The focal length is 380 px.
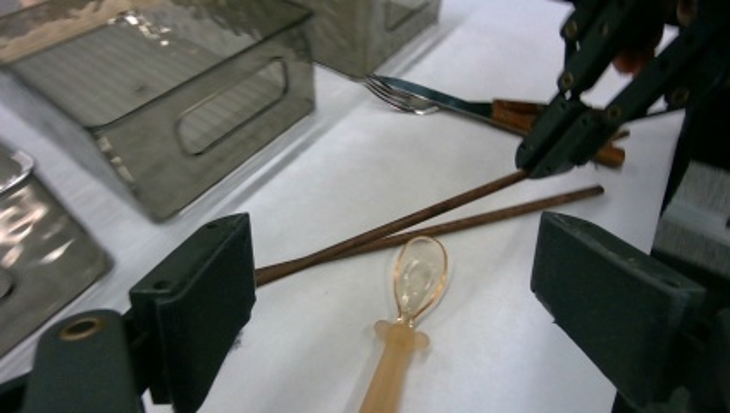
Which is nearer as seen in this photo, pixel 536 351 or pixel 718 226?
pixel 536 351

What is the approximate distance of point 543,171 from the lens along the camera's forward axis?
0.623ft

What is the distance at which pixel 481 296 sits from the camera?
8.08 inches

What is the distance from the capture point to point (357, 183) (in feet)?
0.83

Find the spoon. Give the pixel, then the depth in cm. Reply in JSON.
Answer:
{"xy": [412, 298], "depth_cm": 20.3}

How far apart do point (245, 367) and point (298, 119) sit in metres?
0.18

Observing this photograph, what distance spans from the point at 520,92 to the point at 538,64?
0.05m

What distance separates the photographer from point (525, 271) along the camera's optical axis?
0.708ft

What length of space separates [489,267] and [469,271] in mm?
13

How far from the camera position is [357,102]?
12.10 inches

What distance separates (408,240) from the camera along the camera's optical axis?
0.22 metres

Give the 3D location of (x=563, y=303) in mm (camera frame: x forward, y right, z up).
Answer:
(86, 46, -23)

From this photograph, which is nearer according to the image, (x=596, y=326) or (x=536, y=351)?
(x=596, y=326)

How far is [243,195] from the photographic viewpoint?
24.3 centimetres

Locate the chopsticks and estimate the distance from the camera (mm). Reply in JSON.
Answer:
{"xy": [434, 210], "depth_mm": 226}

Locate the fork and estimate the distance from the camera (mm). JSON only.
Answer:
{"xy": [415, 105], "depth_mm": 304}

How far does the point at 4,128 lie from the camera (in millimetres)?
271

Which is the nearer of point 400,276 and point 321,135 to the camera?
point 400,276

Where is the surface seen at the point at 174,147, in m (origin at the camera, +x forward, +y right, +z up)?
(0.202, -0.103, 0.033)
